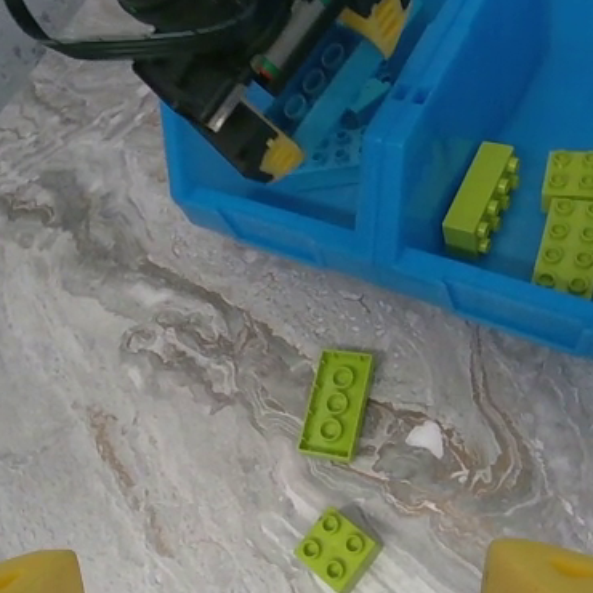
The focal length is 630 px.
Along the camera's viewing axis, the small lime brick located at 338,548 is 31.8 centimetres out.
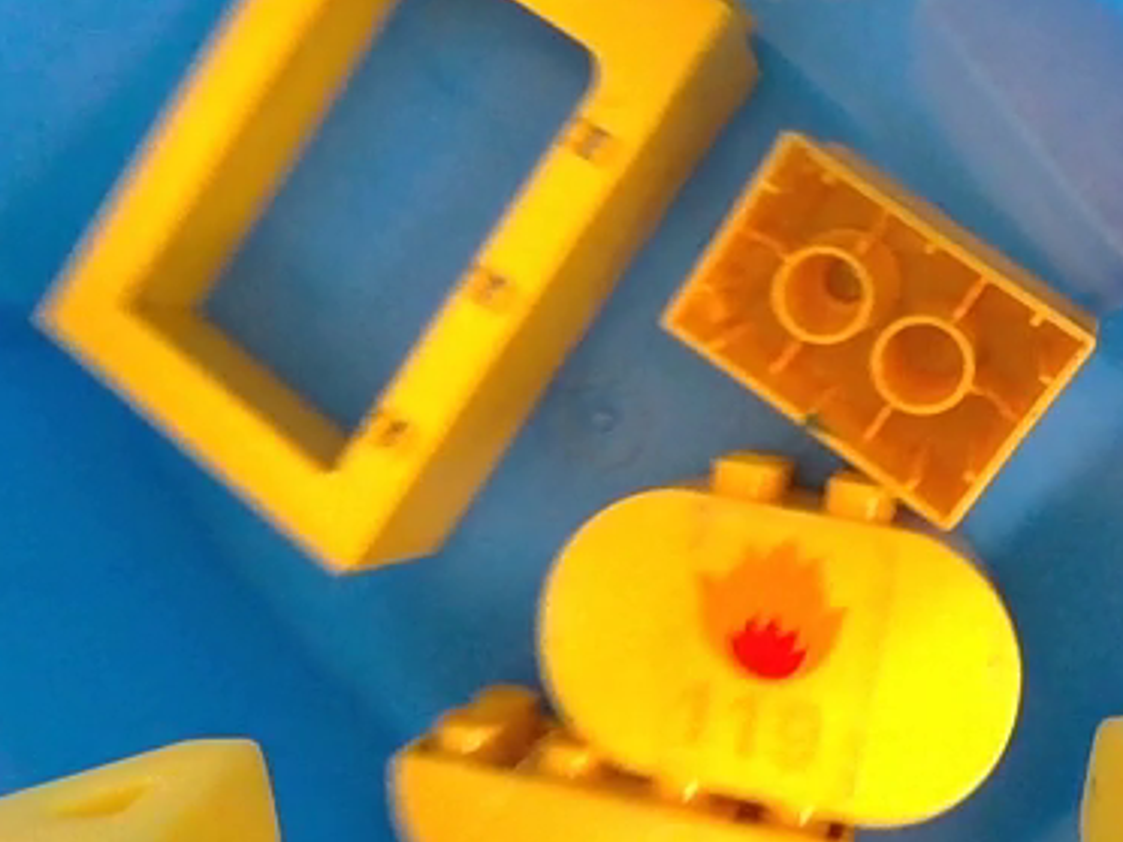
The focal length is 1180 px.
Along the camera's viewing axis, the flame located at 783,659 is 15.1 centimetres out.
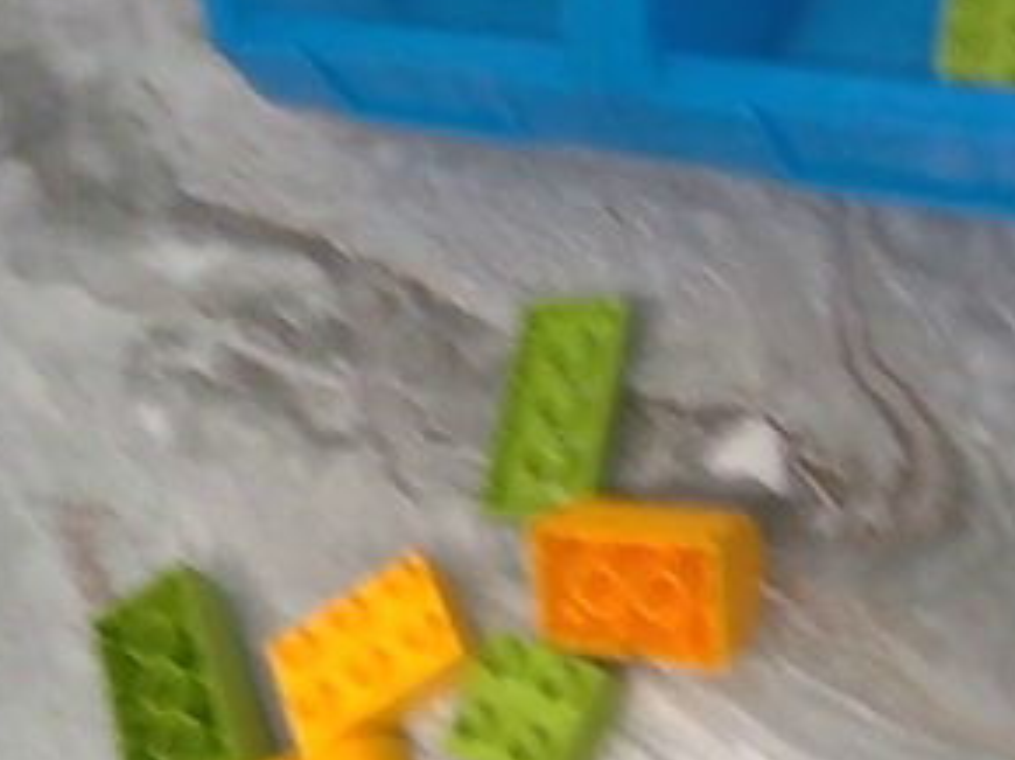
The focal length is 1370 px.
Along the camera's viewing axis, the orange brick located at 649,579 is 31.5 centimetres out.
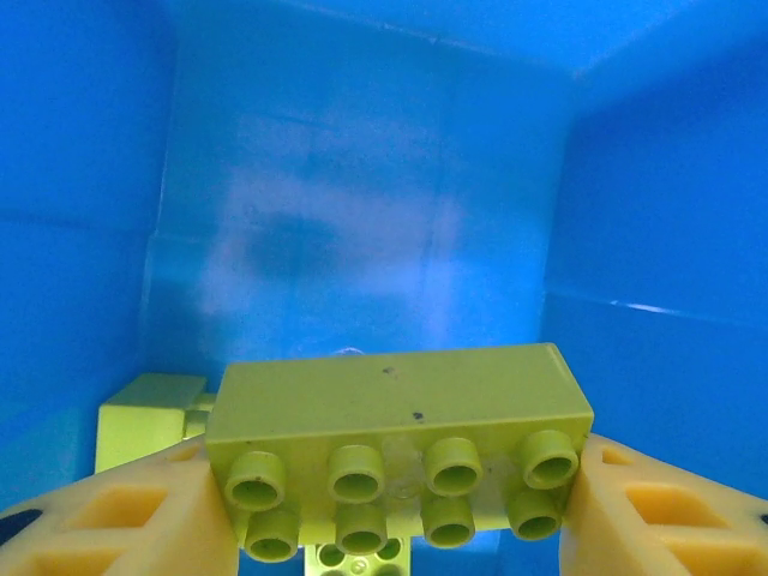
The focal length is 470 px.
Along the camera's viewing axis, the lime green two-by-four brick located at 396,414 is 7.7 centimetres out.
